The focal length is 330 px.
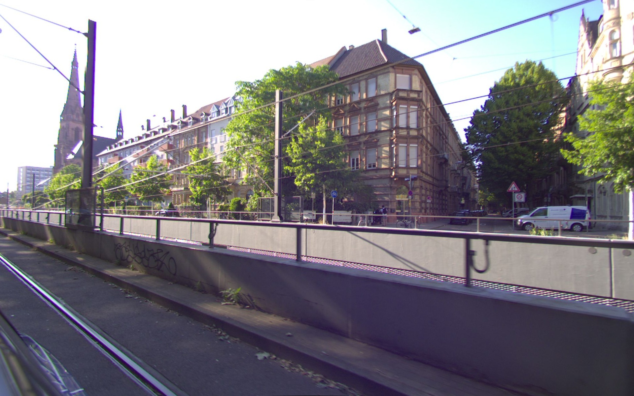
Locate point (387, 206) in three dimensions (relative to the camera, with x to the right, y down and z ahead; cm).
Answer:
(749, 95, 3281)

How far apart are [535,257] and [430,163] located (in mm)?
33424

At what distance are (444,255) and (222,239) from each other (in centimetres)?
1237

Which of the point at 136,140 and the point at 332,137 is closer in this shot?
the point at 332,137

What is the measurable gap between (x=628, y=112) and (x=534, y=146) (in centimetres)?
2884

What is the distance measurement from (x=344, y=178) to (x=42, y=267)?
21.1m

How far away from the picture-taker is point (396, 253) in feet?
37.9

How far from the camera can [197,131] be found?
57.1 metres

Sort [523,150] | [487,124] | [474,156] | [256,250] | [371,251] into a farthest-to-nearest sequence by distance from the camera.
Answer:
[474,156]
[487,124]
[523,150]
[256,250]
[371,251]

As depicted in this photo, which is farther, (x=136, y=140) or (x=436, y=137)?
(x=136, y=140)

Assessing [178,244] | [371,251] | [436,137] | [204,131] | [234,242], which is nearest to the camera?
[371,251]

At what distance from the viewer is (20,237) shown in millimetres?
15526

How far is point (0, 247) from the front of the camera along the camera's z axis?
12.9 m

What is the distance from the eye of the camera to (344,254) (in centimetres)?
1306

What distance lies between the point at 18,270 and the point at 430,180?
39080 millimetres

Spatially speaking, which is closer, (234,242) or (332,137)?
(234,242)

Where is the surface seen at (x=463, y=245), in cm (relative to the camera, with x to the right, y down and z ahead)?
(465, 145, 1014)

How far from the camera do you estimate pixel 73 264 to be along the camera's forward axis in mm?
8052

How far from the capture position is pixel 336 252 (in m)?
13.3

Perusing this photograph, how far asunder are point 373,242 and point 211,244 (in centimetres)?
1097

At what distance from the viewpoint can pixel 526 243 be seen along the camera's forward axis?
906 centimetres

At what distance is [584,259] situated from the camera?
826 centimetres

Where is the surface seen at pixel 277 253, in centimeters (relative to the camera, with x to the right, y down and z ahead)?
(-164, 265, 1569)
